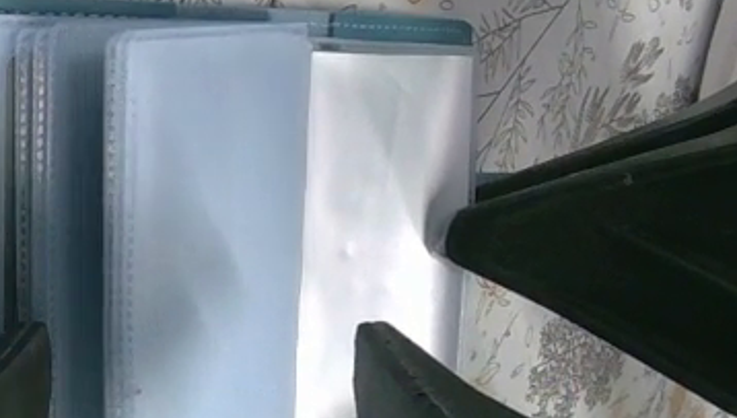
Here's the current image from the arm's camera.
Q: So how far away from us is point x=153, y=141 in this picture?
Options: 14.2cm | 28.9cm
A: 14.2cm
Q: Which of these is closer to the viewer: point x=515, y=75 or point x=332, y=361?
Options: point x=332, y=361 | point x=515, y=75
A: point x=332, y=361
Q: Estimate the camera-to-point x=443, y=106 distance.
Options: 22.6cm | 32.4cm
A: 22.6cm
